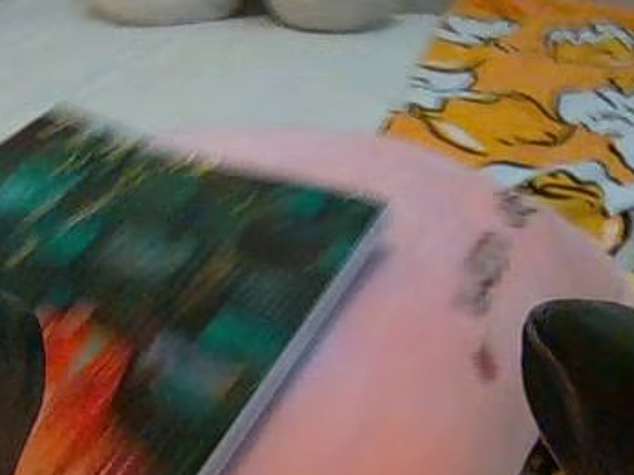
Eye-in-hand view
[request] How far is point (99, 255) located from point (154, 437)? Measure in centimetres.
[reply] 7.5 centimetres or so.
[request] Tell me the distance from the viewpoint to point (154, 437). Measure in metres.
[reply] 0.165 metres or so.
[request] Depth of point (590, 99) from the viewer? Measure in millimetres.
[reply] It's 774 millimetres away.
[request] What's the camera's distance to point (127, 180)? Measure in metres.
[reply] Looks like 0.257 metres.
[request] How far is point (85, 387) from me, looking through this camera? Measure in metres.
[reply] It's about 0.175 metres away.
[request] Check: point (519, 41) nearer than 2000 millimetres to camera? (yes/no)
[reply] yes
